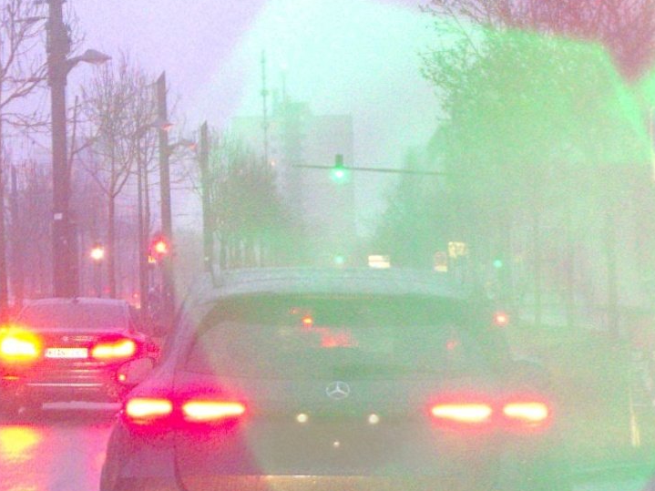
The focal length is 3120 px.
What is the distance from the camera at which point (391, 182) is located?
455 inches

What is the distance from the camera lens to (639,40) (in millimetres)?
27019

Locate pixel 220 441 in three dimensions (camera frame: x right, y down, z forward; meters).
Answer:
(-0.40, 0.72, 11.51)

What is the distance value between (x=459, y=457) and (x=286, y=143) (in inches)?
52.0

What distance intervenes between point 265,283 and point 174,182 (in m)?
0.51

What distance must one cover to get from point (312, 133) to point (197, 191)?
0.48m

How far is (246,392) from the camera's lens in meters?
11.6

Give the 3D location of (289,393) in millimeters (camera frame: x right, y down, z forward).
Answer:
(-142, 542, 11551)

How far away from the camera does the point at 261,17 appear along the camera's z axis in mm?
11506

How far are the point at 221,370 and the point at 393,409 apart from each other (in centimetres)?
65

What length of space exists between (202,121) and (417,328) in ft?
3.60

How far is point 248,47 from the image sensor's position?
38.1ft

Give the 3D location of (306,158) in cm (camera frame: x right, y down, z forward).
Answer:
(-8, -32, 1159)

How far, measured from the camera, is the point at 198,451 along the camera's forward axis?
37.8 feet

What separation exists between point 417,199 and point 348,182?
27 centimetres

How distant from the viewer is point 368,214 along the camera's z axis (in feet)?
37.9

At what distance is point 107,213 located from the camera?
37.4 ft

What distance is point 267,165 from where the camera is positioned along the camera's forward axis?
11581 millimetres
